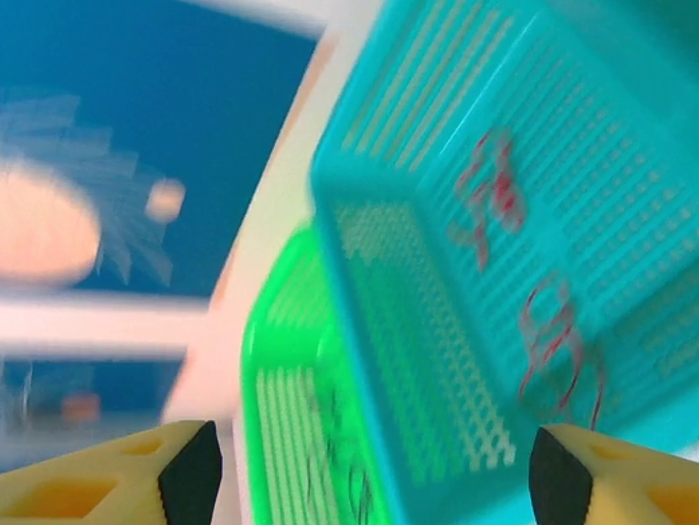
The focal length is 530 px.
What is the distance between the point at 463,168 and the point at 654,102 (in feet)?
0.86

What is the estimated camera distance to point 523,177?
0.39 metres

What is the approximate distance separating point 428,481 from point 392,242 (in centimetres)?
20.7

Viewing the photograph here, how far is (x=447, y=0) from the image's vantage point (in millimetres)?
389

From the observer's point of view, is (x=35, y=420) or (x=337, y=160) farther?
(x=35, y=420)

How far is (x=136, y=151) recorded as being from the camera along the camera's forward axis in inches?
20.02

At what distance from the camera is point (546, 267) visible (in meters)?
0.36

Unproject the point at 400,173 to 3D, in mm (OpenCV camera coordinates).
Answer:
(49, -84, 501)

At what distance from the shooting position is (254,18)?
42.9 cm

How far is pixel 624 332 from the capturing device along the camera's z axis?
0.31 meters

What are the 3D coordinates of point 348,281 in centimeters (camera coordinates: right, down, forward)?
(-0.1, 1.5, 42.6)

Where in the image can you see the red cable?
(552, 325)

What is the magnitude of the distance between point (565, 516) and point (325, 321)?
574mm

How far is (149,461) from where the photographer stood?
0.249 ft

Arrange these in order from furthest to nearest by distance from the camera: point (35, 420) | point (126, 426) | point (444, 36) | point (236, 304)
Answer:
point (126, 426), point (35, 420), point (236, 304), point (444, 36)

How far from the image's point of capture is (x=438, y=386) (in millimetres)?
383

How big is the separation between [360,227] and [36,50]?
0.962 ft

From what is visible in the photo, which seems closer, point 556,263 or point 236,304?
point 556,263
